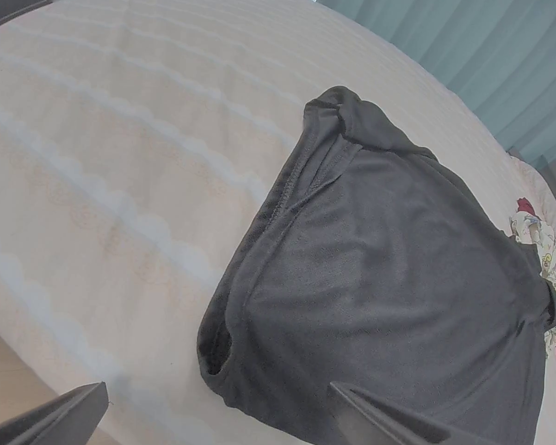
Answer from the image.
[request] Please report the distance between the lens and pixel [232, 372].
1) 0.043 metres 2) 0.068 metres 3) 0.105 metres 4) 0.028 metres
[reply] 3
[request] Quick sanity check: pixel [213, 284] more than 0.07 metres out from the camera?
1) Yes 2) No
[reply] 1
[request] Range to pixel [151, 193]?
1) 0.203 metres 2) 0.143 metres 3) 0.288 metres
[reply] 2
